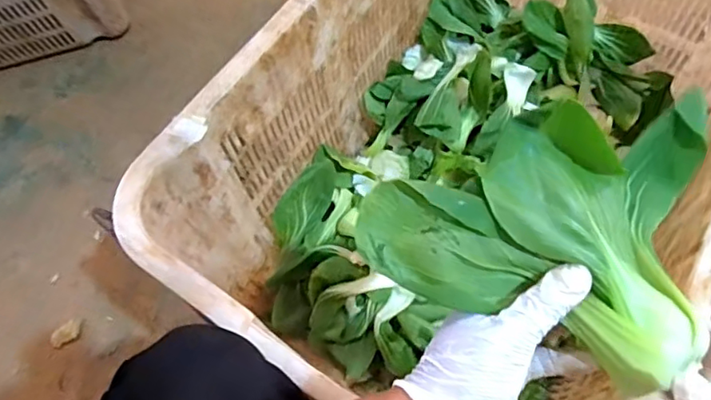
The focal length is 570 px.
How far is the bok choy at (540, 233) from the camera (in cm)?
32.2
